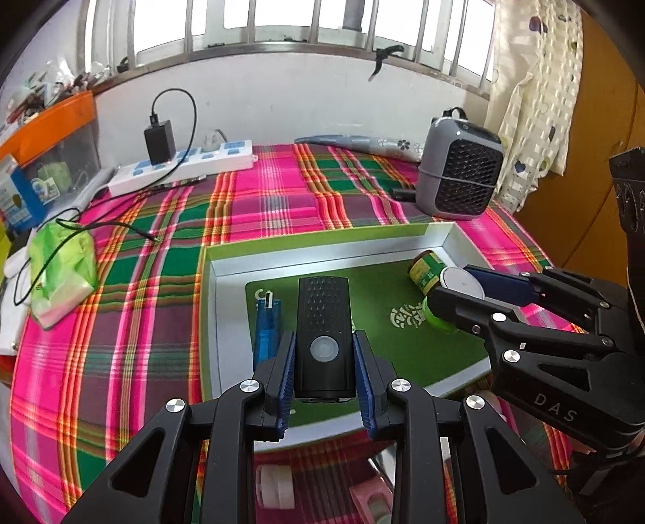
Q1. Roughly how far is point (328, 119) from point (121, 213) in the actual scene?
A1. Approx. 48.5 cm

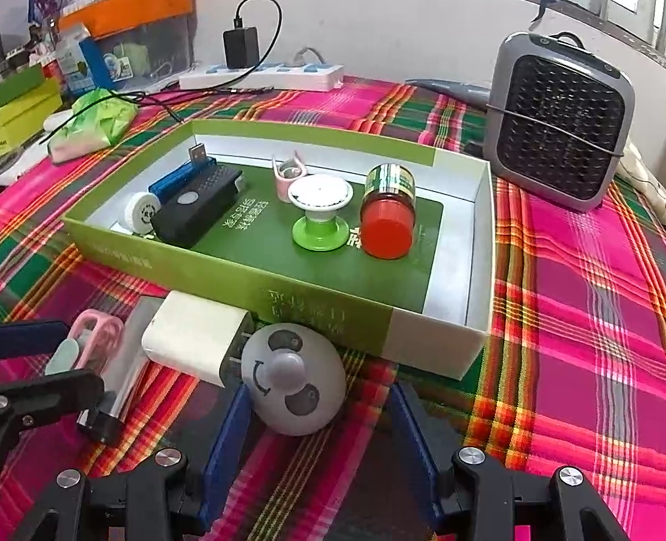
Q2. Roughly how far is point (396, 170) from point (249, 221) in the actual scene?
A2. Approx. 9.4 cm

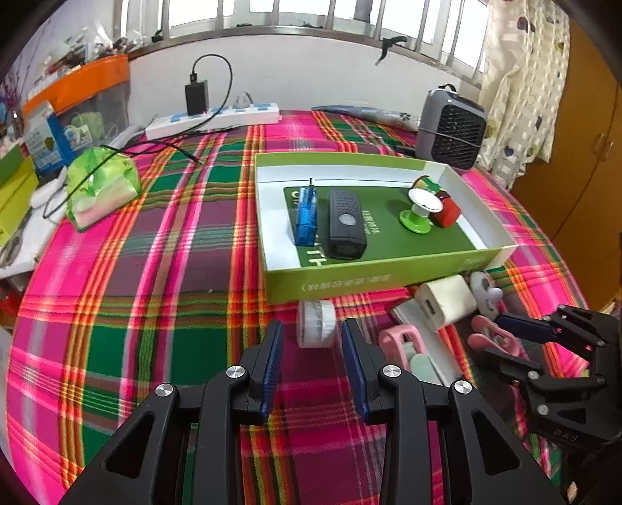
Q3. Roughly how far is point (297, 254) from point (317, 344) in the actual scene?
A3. Approx. 7.4 cm

